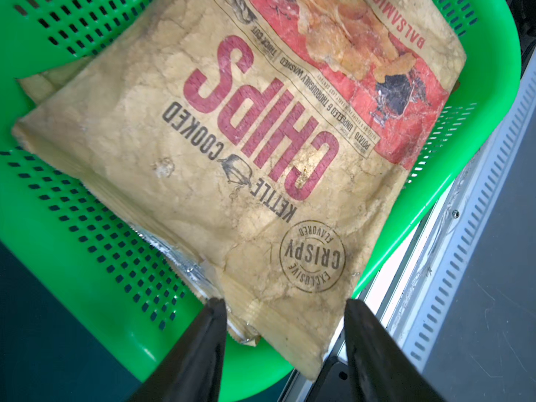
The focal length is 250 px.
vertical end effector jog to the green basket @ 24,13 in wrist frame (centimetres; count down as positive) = -10.0
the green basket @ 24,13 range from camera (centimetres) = 14.0
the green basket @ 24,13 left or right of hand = left
